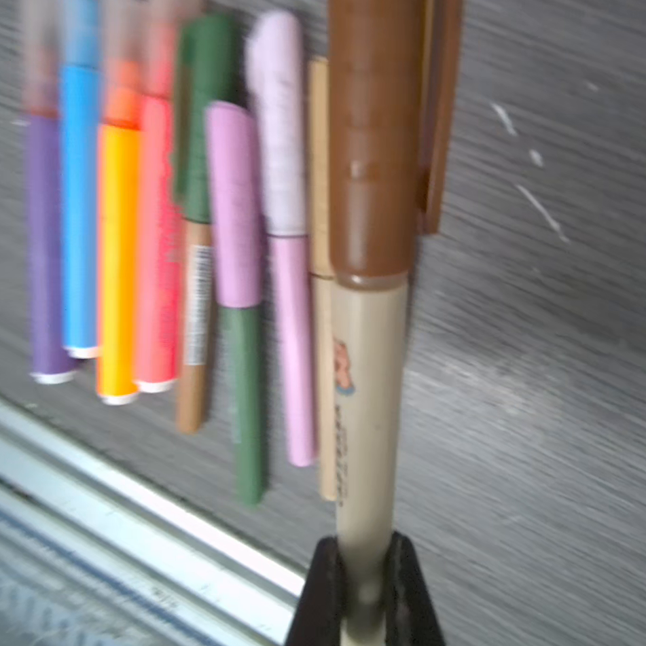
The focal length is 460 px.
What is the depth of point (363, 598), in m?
0.079
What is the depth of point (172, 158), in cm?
14.3
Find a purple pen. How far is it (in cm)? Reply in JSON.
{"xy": [40, 4], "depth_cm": 14.7}
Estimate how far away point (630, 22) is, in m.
0.114
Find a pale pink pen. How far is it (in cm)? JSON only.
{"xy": [276, 61], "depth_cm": 12.9}
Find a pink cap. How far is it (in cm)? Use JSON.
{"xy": [230, 126], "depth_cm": 13.2}
